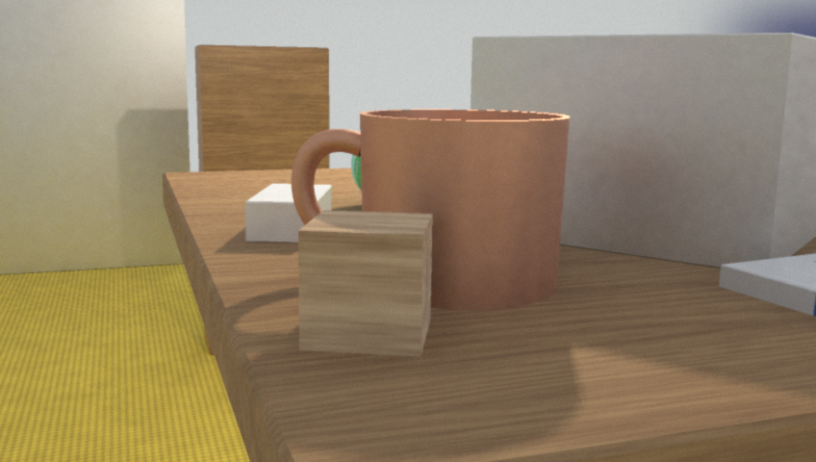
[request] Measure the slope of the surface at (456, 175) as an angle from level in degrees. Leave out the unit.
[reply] 88
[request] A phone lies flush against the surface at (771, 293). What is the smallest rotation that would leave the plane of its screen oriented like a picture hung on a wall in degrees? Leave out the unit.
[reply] 0
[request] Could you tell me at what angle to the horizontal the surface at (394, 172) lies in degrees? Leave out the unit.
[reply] 88
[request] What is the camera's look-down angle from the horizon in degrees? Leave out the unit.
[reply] 11
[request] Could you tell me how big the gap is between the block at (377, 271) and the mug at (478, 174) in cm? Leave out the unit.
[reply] 1.4
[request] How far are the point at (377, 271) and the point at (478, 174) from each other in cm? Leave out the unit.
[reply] 6.5
